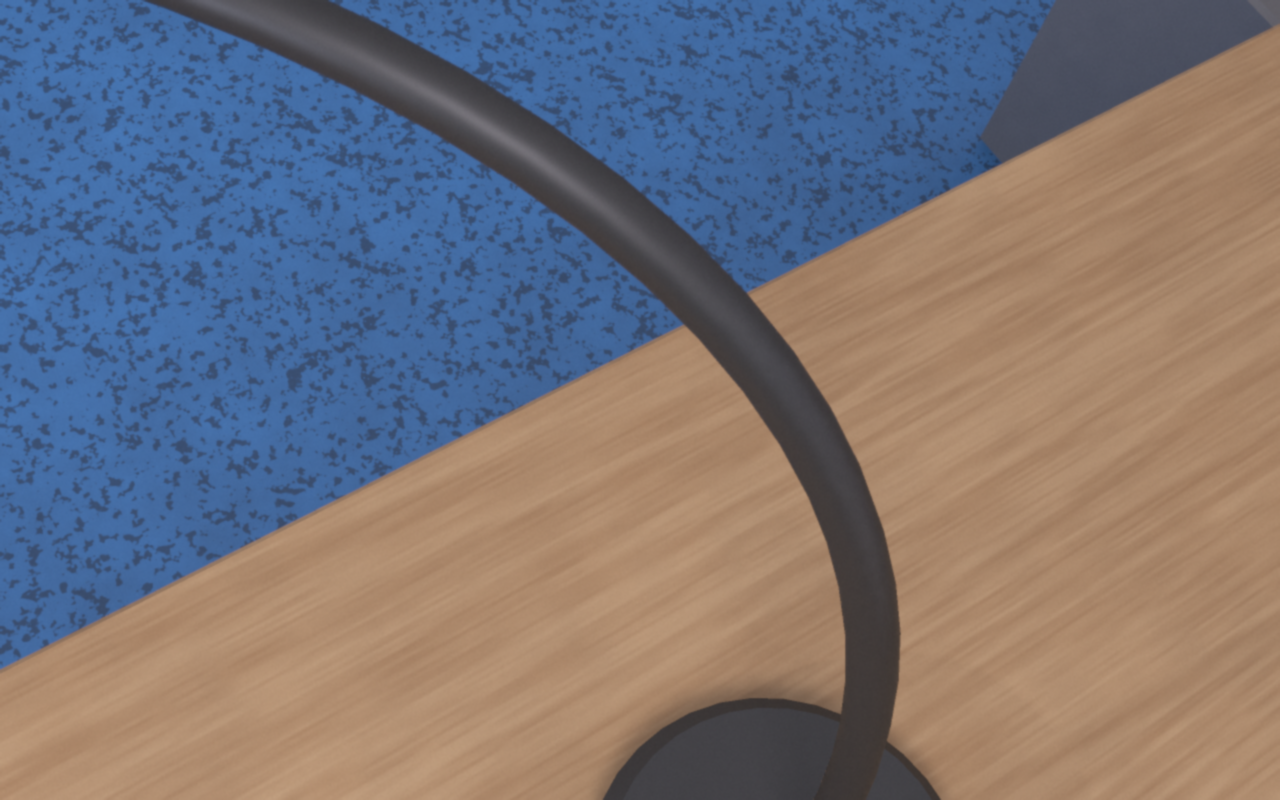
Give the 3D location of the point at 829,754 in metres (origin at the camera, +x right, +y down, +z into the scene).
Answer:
(0.054, 0.101, 0.545)

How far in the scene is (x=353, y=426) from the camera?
132.9cm

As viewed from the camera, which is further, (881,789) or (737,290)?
(881,789)

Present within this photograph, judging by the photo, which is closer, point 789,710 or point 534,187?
point 534,187

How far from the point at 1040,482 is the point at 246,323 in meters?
0.84

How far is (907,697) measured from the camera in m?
0.58

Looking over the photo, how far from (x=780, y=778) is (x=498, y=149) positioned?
0.28 meters

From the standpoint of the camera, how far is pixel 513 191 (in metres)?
1.46

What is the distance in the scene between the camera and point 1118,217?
0.69 metres

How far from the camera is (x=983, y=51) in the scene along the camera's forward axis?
1625mm

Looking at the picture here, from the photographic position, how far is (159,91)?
1.44 m

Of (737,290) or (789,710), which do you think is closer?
(737,290)

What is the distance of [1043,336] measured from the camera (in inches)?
25.90

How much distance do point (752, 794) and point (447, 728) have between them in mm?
89

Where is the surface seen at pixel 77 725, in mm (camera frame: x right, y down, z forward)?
(-155, 90, 526)

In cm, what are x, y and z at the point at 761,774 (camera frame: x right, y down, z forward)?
(3.4, 10.5, 53.8)

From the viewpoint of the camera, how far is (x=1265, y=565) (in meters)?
0.63

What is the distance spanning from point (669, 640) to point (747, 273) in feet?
2.97

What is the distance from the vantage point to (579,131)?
58.99 inches

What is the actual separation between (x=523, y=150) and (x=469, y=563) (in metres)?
0.28

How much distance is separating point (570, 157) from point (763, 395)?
5.6 centimetres
